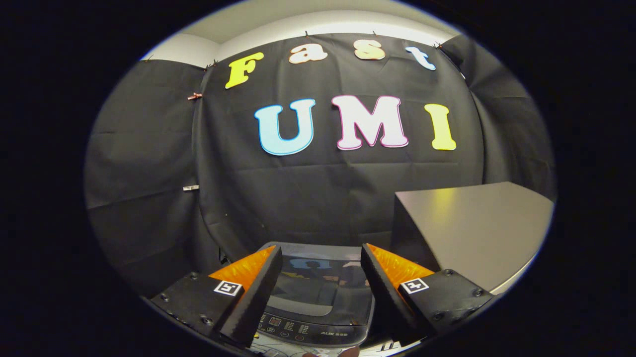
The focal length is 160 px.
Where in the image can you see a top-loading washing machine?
(318,297)

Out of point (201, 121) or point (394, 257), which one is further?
point (201, 121)

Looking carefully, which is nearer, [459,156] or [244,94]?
[459,156]

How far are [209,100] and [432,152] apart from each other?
1324 millimetres

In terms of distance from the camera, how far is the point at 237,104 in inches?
27.48

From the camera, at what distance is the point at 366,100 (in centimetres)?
62.1

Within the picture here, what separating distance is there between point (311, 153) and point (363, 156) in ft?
0.718

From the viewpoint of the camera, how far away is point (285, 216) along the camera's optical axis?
0.719 meters

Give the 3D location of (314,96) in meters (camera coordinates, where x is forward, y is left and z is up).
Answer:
(0.646, 0.033, 0.465)

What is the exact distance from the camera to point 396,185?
64.3 centimetres

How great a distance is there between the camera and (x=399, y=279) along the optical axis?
0.256ft

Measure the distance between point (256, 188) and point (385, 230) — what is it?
2.075 feet

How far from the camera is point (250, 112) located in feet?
2.275

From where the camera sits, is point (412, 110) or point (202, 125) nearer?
point (412, 110)

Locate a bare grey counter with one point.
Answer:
(477, 223)

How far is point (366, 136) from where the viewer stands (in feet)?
2.095

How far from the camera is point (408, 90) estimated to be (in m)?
0.585

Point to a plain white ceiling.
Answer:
(297, 7)

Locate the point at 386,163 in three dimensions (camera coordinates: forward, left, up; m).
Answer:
(0.640, -0.269, 0.102)

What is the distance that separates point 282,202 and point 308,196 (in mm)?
125
